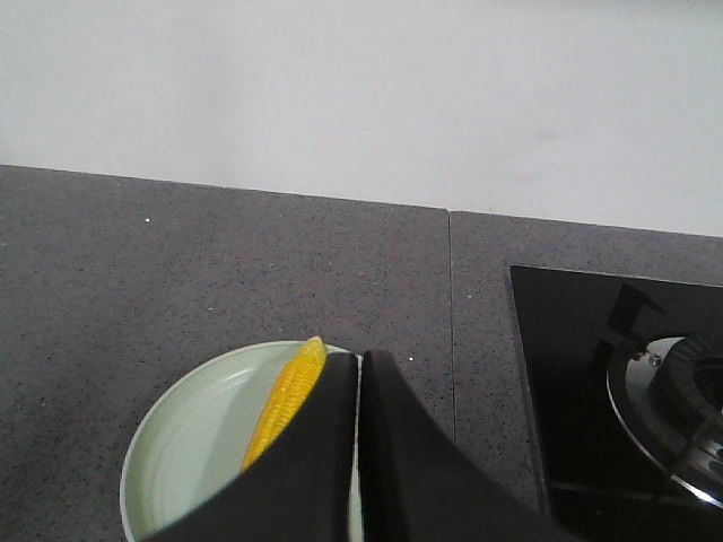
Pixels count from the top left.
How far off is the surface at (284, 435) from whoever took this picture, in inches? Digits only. 3.3
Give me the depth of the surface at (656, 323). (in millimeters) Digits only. 508
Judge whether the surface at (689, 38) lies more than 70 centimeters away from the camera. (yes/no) No.
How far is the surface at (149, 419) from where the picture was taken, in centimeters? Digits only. 37.4
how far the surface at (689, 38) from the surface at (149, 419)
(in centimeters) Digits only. 56.0
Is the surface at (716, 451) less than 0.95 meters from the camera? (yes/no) Yes.
